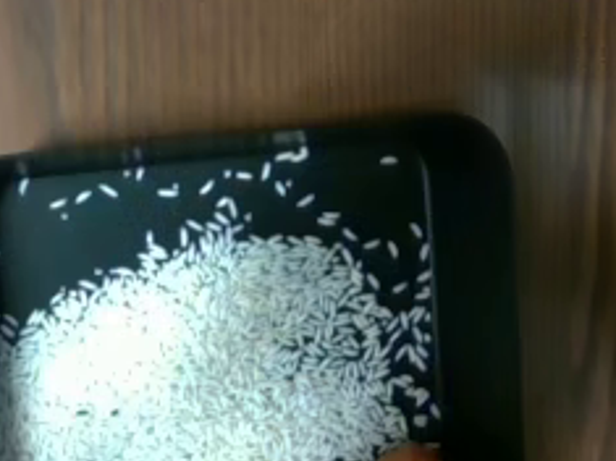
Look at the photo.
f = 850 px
Quick one: depth of pixel (536, 260)? ~34.8 cm
Quick one: depth of pixel (252, 192)? ~30.8 cm
Quick one: depth of pixel (612, 352)? ~36.3 cm
Quick one: depth of pixel (384, 276)? ~32.7 cm
